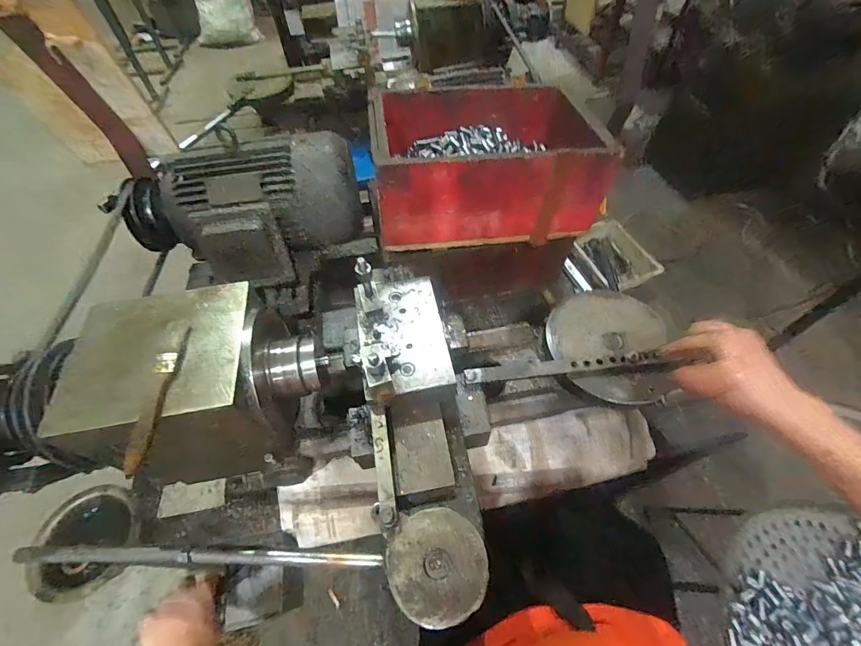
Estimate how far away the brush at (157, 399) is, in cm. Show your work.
Opposite edges: (183, 320), (126, 477)
Actual span across the view ≈ 15.8 cm
Apparent span = √((183 − 126)² + (477 − 320)²) = 167 px
Focal length ≈ 380 px
Depth = focal length × actual span ÷ apparent span = 380 × 15.8 ÷ 167 = 36.0 cm
